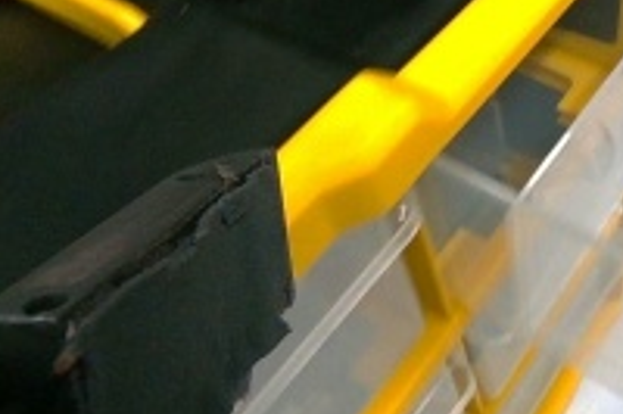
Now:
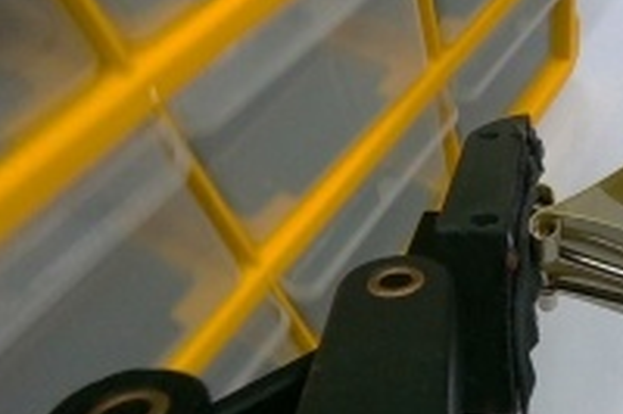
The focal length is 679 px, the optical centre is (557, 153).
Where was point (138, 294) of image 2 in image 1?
out of view
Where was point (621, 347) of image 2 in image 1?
out of view
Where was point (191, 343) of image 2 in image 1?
out of view
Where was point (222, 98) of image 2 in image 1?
out of view
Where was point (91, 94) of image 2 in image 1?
out of view
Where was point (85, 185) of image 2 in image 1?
out of view
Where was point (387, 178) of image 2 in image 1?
out of view
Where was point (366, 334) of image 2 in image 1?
on the gripper
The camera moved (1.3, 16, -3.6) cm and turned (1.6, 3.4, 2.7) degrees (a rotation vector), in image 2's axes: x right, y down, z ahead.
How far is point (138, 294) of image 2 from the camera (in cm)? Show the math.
In image 1: out of view, so can't triangulate
Estimated depth ~ 19.9 cm
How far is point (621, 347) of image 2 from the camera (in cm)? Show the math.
In image 1: out of view, so can't triangulate
Estimated depth ~ 35.3 cm
